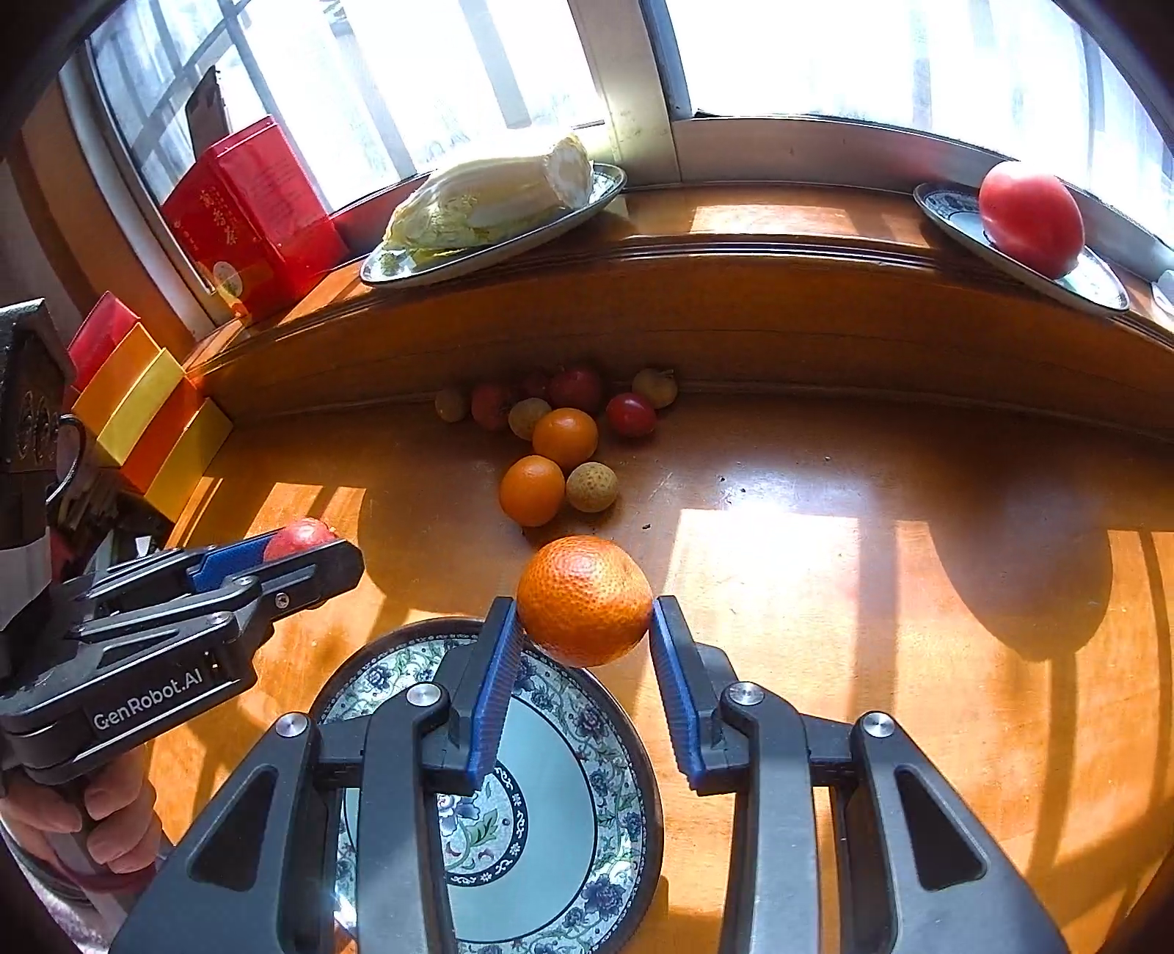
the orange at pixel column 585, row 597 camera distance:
10.5 centimetres
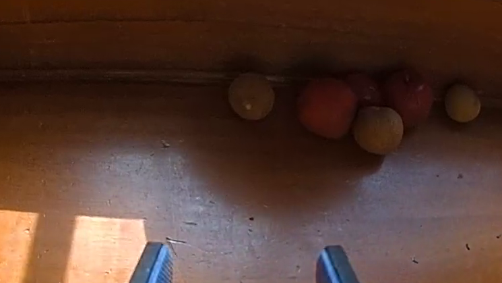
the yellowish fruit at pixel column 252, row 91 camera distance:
21.0 centimetres
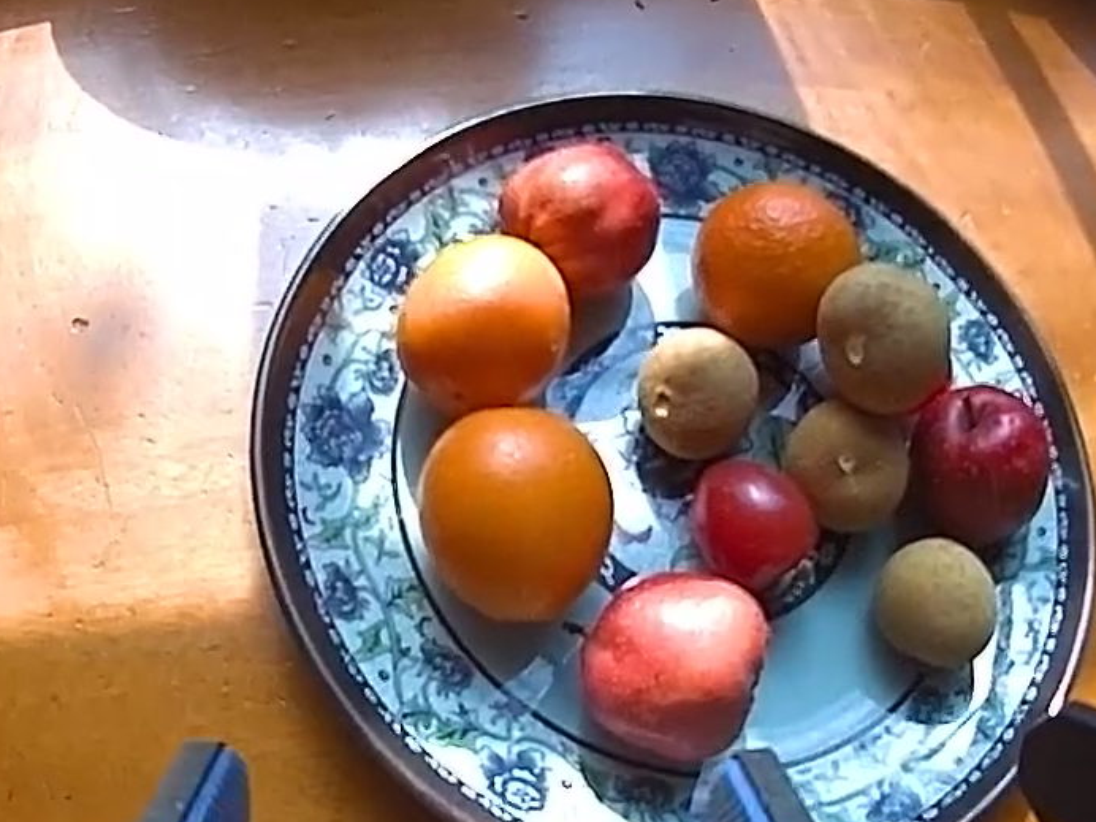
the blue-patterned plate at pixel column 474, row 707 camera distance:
16.9 centimetres
